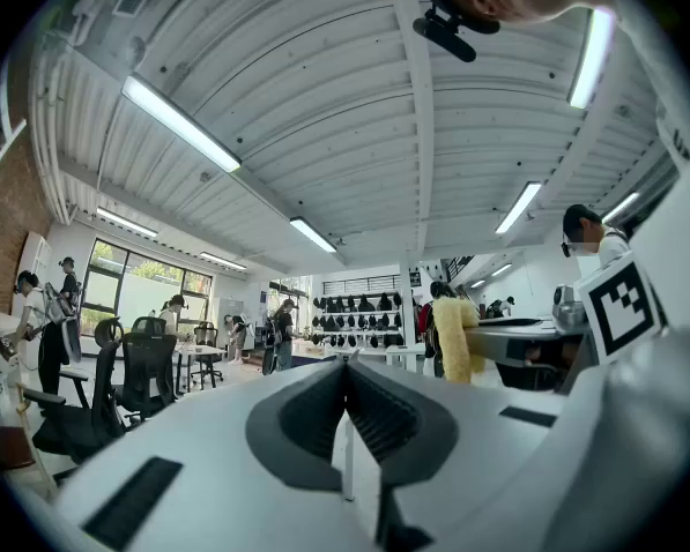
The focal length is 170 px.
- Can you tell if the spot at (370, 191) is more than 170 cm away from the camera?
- yep
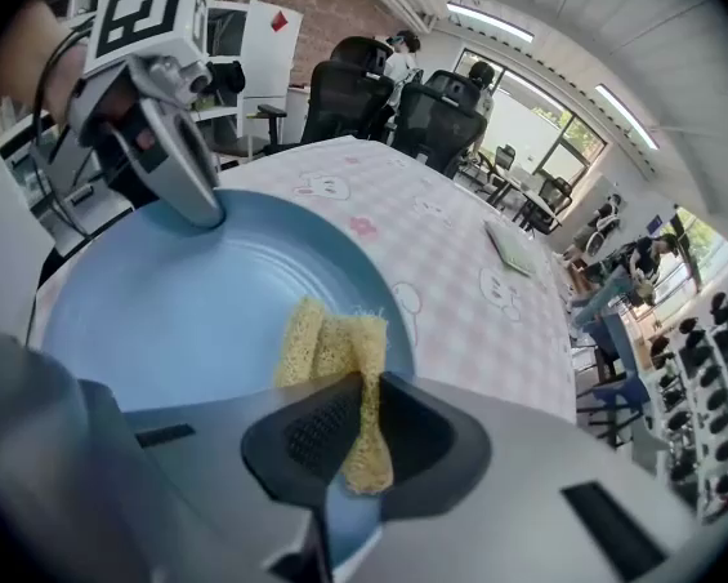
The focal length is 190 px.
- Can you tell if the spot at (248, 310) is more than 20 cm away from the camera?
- nope
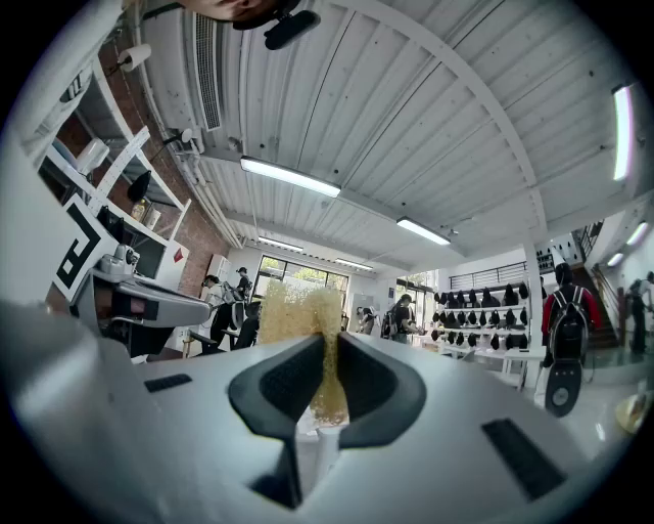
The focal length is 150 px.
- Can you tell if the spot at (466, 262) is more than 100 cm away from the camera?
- yep
